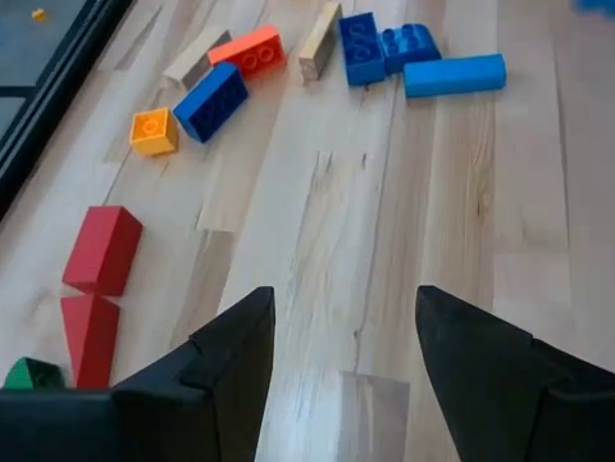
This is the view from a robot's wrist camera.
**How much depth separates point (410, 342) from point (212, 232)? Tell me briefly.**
Around 6.5 cm, I think.

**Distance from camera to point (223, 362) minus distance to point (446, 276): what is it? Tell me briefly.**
Just about -20.0 cm.

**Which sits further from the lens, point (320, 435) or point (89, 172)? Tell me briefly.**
Probably point (89, 172).

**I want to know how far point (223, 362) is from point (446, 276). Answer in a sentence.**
It comes to 22.5 cm.

